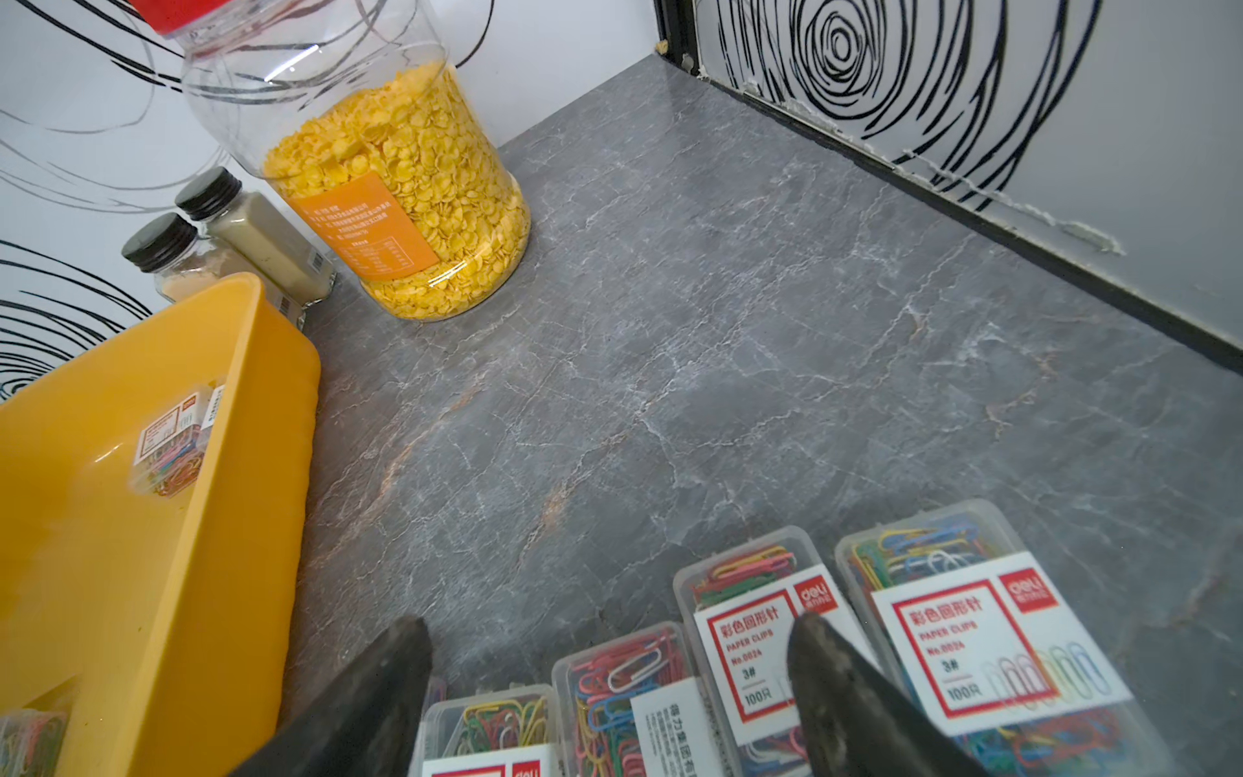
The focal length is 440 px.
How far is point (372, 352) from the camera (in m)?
0.33
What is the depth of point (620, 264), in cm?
29.4
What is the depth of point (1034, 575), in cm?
12.9
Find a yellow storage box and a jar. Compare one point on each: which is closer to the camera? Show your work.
Yellow storage box: pixel (144, 584), depth ≈ 27.0 cm
Jar: pixel (321, 85), depth ≈ 21.6 cm
Comparison: 21.6 < 27.0
Closer to the camera: jar
